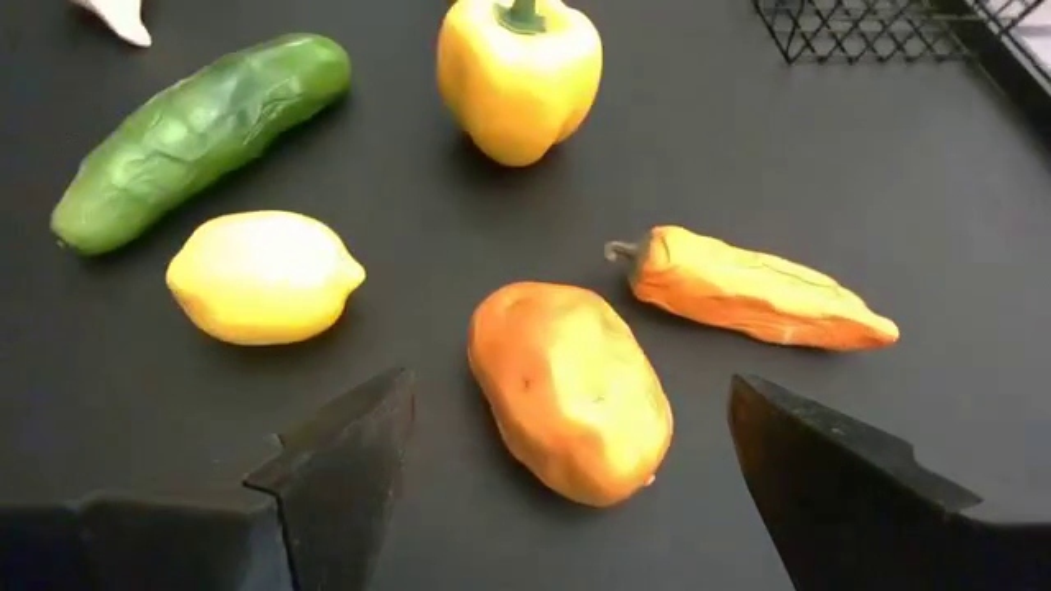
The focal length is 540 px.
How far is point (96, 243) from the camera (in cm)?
22.5
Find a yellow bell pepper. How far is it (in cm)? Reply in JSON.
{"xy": [519, 50], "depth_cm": 23.3}
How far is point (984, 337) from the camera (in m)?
0.28
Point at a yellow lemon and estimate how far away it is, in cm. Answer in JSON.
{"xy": [265, 278], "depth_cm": 19.6}
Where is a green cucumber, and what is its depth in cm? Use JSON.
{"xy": [206, 125], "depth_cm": 24.1}
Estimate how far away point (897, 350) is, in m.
0.27
